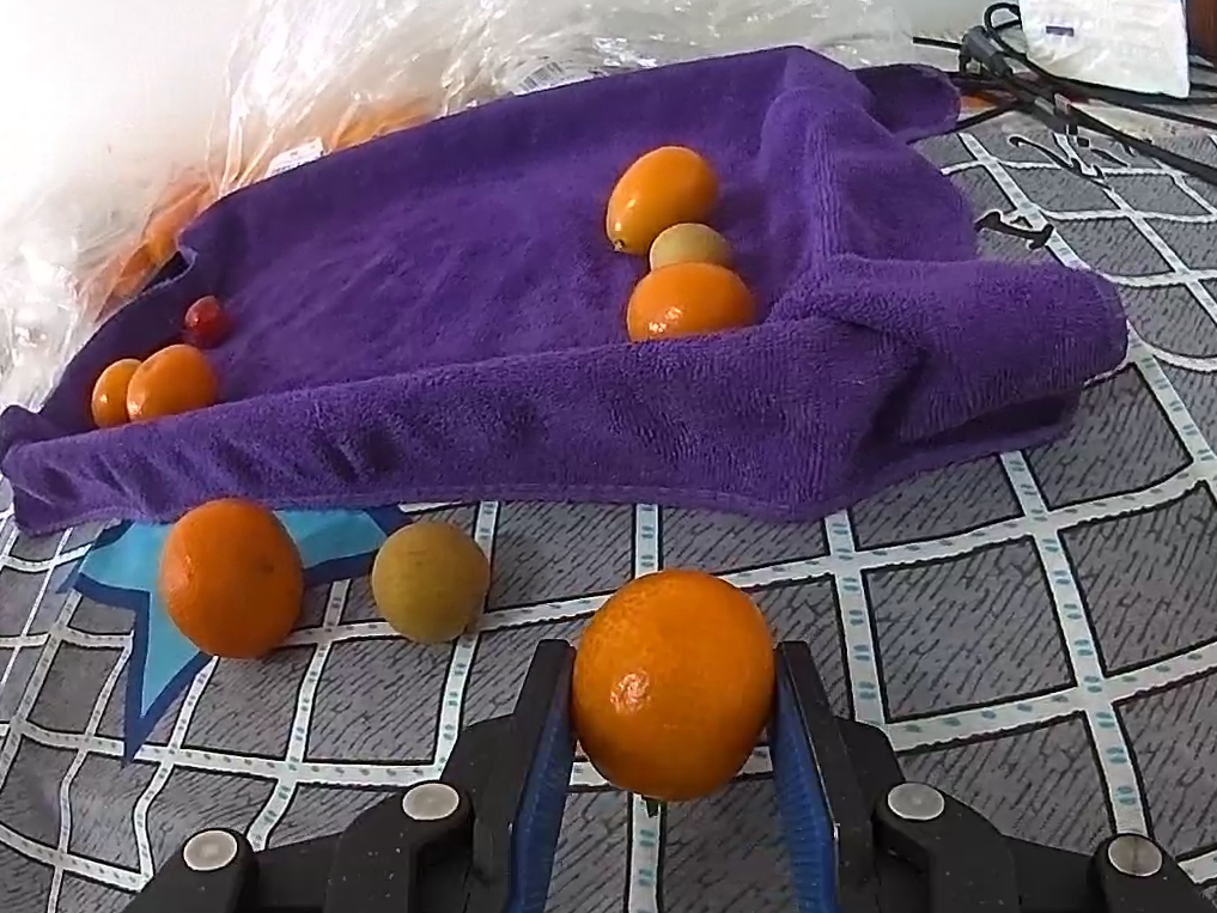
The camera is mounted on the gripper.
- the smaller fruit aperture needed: 27 millimeters.
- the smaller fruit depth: 151 millimeters.
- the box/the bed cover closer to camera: The bed cover.
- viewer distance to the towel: 235 millimeters.
